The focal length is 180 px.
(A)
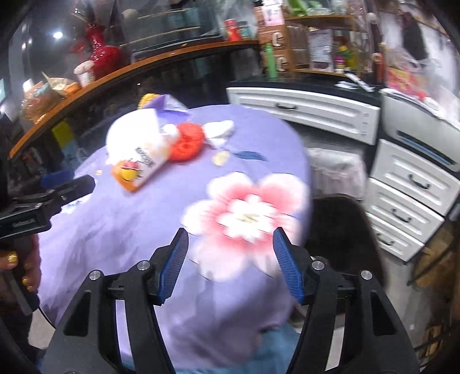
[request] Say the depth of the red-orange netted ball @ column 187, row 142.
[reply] 0.315 meters
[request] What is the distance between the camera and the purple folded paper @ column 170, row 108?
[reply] 0.369 meters
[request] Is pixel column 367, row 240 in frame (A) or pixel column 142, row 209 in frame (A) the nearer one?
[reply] Pixel column 142, row 209 in frame (A)
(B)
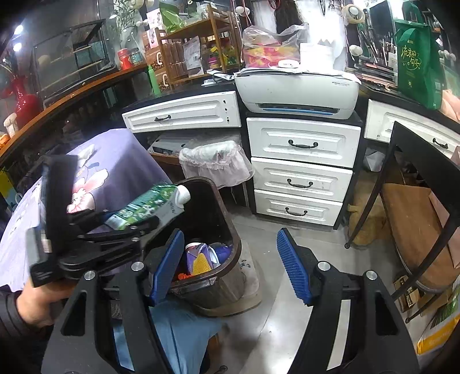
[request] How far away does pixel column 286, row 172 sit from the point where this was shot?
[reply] 0.706 meters
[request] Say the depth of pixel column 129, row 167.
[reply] 0.349 meters
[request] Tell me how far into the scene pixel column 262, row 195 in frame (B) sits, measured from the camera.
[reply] 0.850 meters
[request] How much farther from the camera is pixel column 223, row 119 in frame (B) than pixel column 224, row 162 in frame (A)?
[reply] 0.369 meters
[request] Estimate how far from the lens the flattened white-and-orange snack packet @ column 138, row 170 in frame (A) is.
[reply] 0.267 meters
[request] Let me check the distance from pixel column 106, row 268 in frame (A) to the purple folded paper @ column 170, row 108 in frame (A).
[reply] 0.352 meters
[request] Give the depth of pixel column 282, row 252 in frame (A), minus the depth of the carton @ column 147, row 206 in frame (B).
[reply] -0.110 meters
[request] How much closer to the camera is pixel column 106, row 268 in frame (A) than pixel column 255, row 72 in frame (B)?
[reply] 0.308 meters
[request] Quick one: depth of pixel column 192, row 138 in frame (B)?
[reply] 0.962 meters
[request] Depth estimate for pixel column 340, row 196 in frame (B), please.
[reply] 0.658 meters
